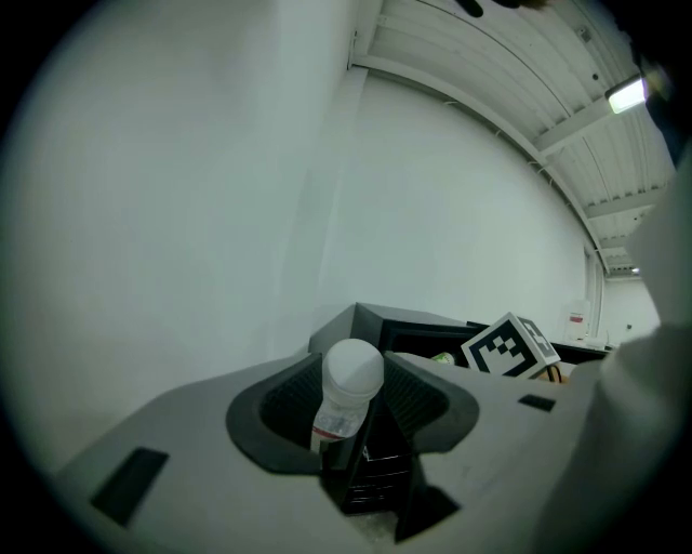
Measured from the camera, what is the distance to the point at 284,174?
1.496 ft

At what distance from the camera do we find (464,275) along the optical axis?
79.8cm

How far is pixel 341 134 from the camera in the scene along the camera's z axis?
69.1 centimetres

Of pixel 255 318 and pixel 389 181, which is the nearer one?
pixel 255 318

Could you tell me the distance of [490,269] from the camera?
2.720 ft

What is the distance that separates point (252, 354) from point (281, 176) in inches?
21.97

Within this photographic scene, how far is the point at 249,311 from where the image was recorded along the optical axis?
39.9 cm

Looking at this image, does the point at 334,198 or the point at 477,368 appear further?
the point at 334,198

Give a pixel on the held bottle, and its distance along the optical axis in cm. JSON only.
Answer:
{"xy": [348, 381], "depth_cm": 9.9}

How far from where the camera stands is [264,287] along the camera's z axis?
18.95 inches

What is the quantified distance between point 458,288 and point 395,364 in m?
0.896

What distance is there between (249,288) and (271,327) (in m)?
0.266

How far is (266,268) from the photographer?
1.570 feet

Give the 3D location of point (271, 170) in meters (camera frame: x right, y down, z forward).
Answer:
(-0.208, -0.279, 0.370)

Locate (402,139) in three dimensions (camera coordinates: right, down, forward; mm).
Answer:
(322, -819, 792)

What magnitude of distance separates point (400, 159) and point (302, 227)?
2.209 ft

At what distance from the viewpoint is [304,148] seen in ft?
1.826
